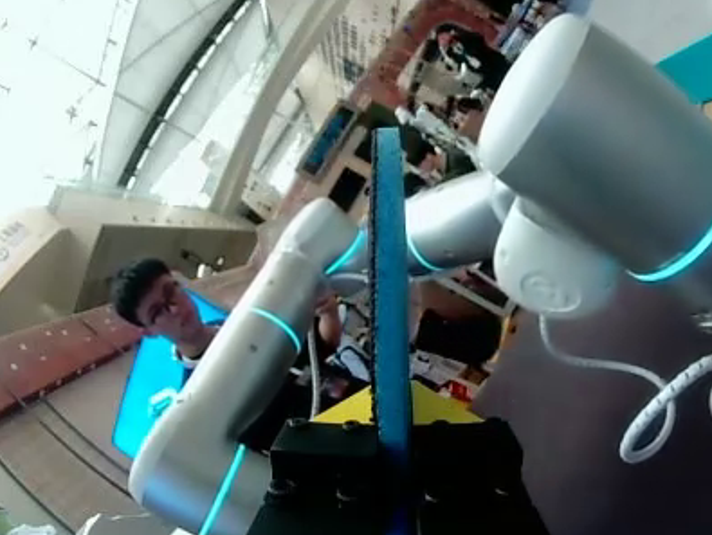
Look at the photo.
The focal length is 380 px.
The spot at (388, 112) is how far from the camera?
20.9 ft
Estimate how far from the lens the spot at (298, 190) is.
23.6 ft
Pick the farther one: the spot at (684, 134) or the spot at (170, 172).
The spot at (170, 172)
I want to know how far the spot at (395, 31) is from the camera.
18.7 ft
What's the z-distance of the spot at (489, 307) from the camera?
8.0 ft
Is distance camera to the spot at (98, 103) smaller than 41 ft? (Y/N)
Y
